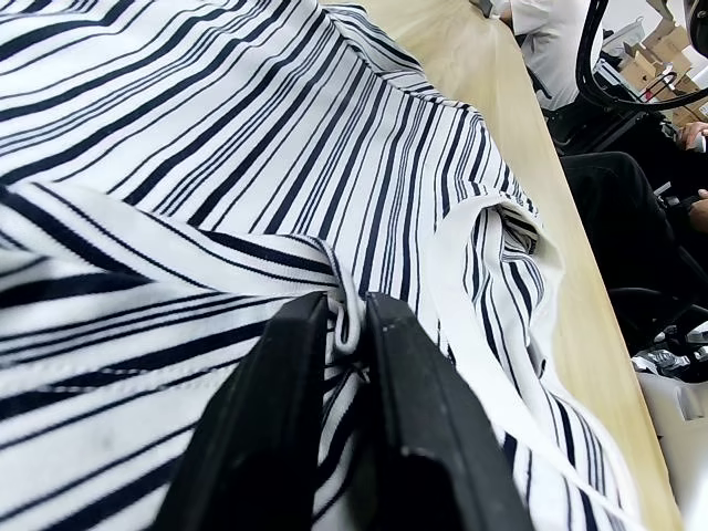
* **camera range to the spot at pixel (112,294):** 71 millimeters
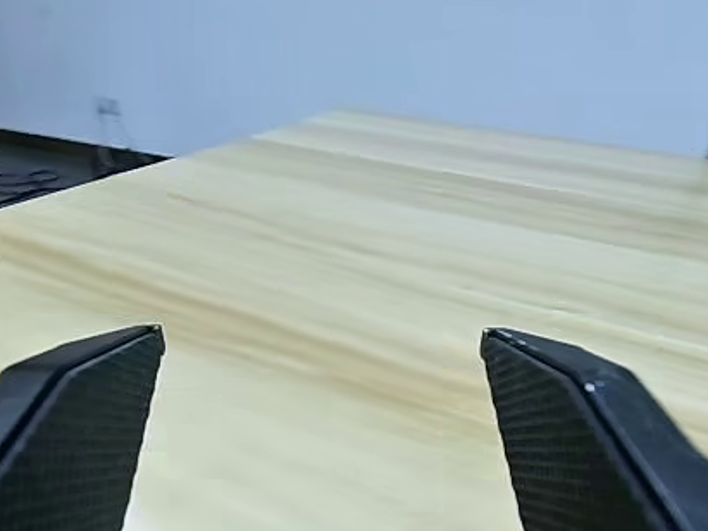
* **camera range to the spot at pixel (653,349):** 259 millimeters
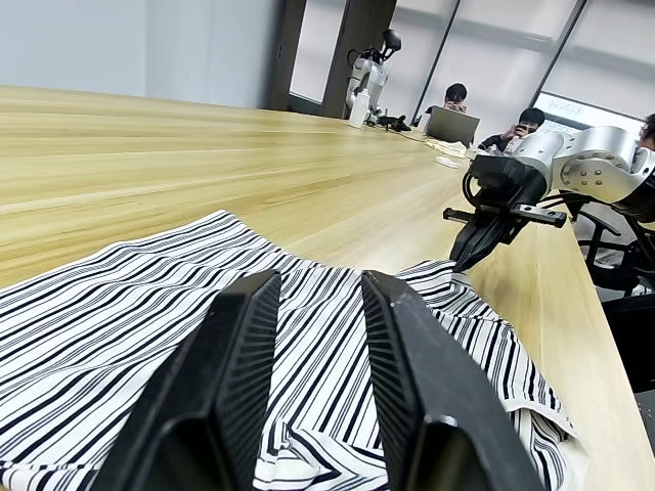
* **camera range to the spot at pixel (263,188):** 518 millimeters
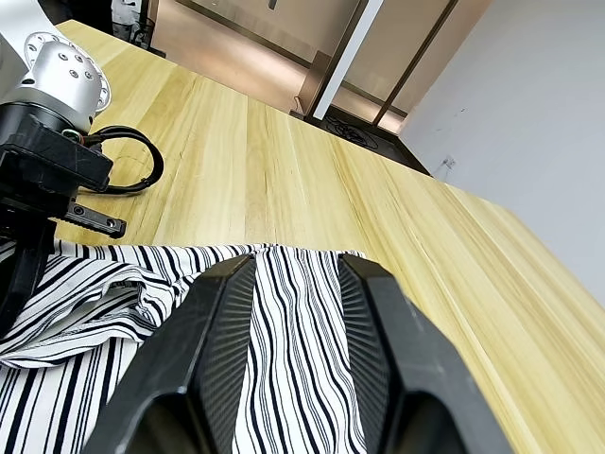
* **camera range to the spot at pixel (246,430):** 180 millimeters
